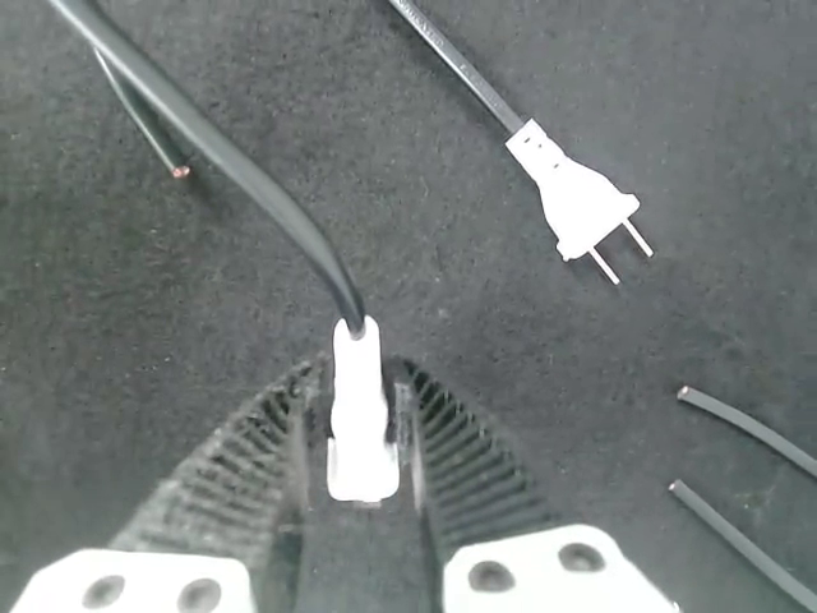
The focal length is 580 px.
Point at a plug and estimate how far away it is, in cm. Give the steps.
Location: (358, 428)
Endpoints: (363, 335), (363, 501)
Apparent size = 501 - 335 = 166 px
Physical size ~ 3.3 cm
Distance = focal length * physical size / apparent size = 580 * 3.3 / 166 = 11.5 cm
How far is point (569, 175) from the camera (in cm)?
16.1
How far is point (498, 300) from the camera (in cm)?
17.1
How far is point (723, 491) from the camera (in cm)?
17.3
